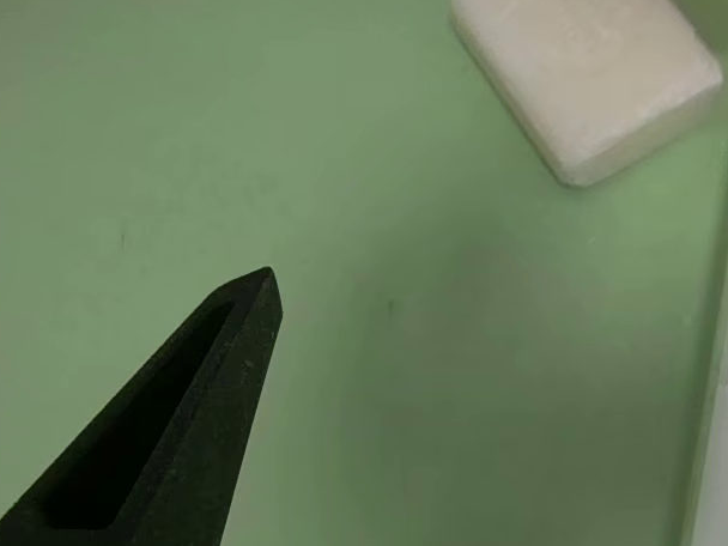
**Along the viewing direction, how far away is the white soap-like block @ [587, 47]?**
0.243 meters.

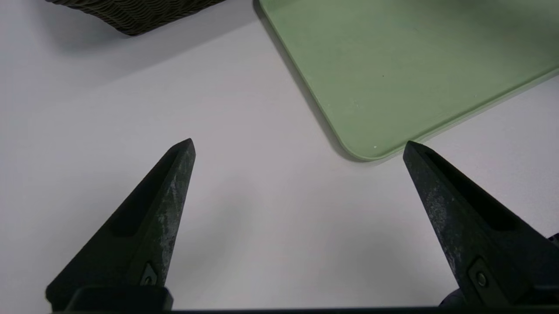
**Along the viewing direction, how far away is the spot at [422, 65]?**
0.326 meters.

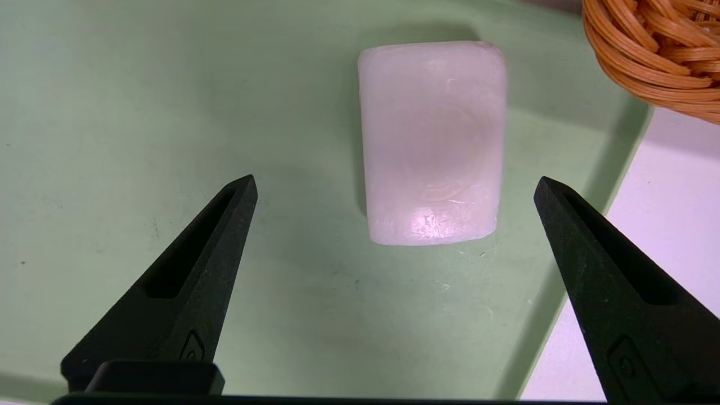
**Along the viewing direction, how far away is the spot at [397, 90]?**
0.144 meters.

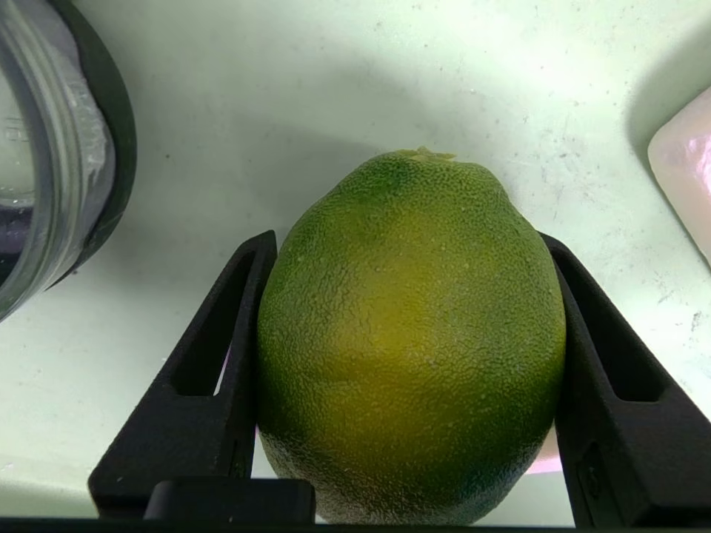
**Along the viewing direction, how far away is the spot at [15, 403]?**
0.146 meters.

